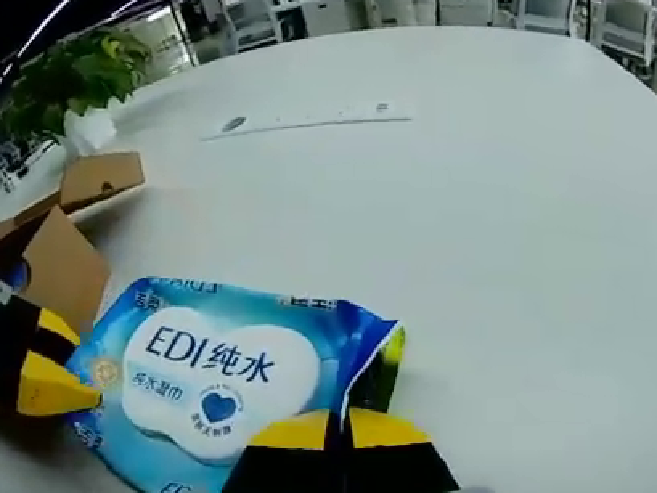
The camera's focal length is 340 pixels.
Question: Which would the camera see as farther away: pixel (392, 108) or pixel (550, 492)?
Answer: Pixel (392, 108)

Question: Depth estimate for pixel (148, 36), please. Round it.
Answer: 462cm

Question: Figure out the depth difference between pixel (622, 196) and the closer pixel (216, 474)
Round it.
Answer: 10cm

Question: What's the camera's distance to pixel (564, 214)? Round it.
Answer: 21cm

